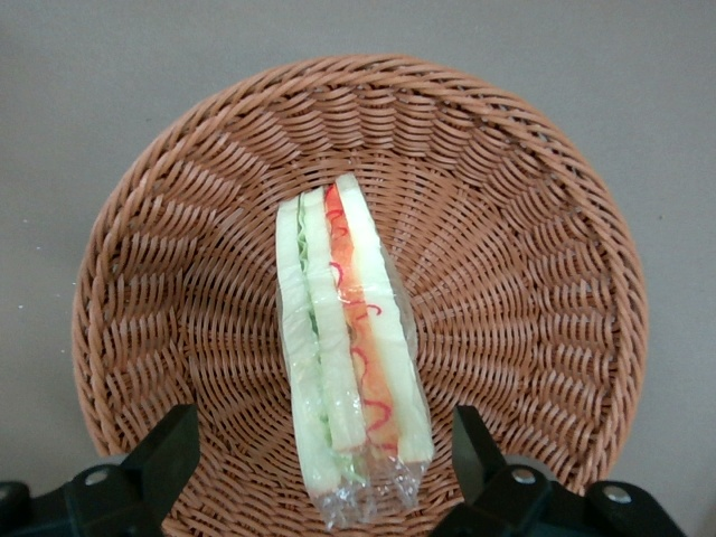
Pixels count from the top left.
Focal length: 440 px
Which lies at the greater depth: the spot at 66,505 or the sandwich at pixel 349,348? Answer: The sandwich at pixel 349,348
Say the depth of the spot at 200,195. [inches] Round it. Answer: Around 9 in
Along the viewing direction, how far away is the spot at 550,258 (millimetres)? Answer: Around 245 mm
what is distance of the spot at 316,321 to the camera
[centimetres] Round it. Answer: Around 18 cm
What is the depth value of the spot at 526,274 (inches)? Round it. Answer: Around 10 in
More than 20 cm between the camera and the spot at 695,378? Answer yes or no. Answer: Yes
